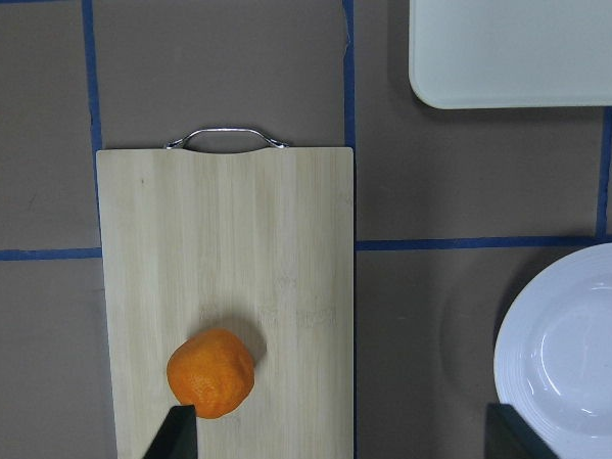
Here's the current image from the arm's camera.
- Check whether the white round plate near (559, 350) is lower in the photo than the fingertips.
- No
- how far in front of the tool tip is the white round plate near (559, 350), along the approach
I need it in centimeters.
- About 29.6 cm
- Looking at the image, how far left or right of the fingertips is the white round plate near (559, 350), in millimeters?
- Right: 242 mm
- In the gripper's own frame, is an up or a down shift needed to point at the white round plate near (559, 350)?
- Down
